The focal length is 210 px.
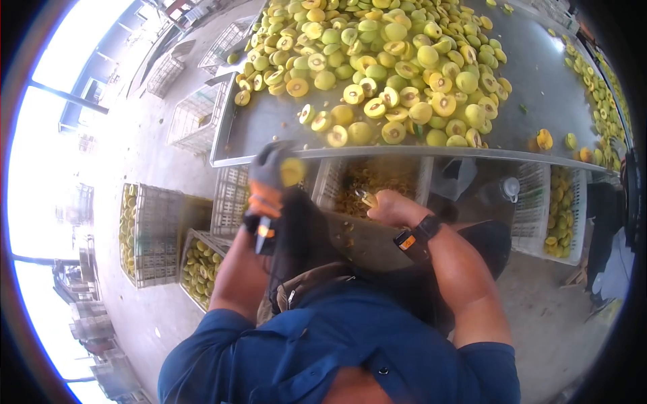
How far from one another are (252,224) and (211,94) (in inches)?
47.22

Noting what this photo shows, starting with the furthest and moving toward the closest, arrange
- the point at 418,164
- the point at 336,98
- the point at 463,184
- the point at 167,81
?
the point at 167,81 > the point at 418,164 > the point at 463,184 > the point at 336,98

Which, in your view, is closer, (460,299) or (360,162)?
(460,299)

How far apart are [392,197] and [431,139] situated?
0.194 m

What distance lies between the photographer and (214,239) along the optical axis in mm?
784

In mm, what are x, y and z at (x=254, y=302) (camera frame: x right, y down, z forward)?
(-139, 203, 360)

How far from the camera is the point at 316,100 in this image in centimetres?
61.5

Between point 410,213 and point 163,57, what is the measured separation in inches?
227.05

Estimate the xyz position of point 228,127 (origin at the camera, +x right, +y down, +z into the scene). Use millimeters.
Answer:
(-342, -257, 651)

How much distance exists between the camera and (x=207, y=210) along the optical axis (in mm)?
1056

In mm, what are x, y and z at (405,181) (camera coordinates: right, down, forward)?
(340, -78, 829)

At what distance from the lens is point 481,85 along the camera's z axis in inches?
15.67

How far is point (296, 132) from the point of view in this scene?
601 millimetres

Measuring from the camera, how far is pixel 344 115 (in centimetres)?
52.0

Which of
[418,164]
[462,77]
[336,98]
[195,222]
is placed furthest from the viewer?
[195,222]

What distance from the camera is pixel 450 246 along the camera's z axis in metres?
0.322

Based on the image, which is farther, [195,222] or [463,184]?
[195,222]

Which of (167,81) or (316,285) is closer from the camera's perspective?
(316,285)

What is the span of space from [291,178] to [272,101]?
1.343 feet

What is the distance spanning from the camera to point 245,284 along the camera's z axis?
350mm

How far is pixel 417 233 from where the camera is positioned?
1.194ft

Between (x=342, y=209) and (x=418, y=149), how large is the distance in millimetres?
505

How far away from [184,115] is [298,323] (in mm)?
1587
